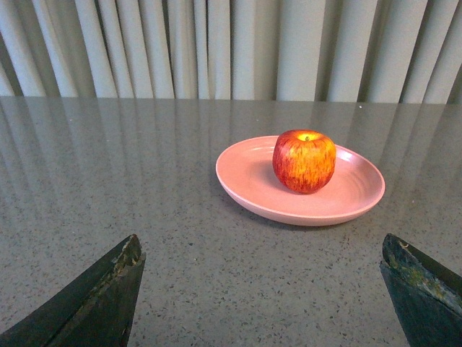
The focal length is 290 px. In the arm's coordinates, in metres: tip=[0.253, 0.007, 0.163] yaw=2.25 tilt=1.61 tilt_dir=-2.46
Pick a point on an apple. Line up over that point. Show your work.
Apple: at (303, 160)
Going straight down, the gripper lands: below the image
Gap right in the image ≈ 0.069 m
Gap up in the image ≈ 0.196 m
Image right, in the arm's axes = (cos(yaw), sin(yaw)) = (cos(2.25), sin(2.25)) = (-0.628, 0.778)
Image up, in the arm's axes = (-sin(yaw), cos(yaw)) = (-0.778, -0.628)
Move = gap right × image right + gap up × image up = 0.069 × (-0.628, 0.778) + 0.196 × (-0.778, -0.628) = (-0.196, -0.069) m
Target = tip + move = (0.253, 0.007) + (-0.196, -0.069) = (0.057, -0.062) m
Length of the move = √((-0.196)² + (-0.069)²) = 0.208 m
Lined up before moving (within 0.02 m)? 0.208 ≥ 0.02, so no
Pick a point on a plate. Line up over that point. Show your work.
Plate: at (250, 174)
Going straight down, the gripper lands: below the image
Gap right in the image ≈ 0.020 m
Gap up in the image ≈ 0.252 m
Image right, in the arm's axes = (cos(yaw), sin(yaw)) = (cos(2.25), sin(2.25)) = (-0.628, 0.778)
Image up, in the arm's axes = (-sin(yaw), cos(yaw)) = (-0.778, -0.628)
Move = gap right × image right + gap up × image up = 0.020 × (-0.628, 0.778) + 0.252 × (-0.778, -0.628) = (-0.209, -0.143) m
Target = tip + move = (0.253, 0.007) + (-0.209, -0.143) = (0.044, -0.136) m
Length of the move = √((-0.209)² + (-0.143)²) = 0.253 m
Lined up before moving (within 0.02 m)? 0.253 ≥ 0.02, so no
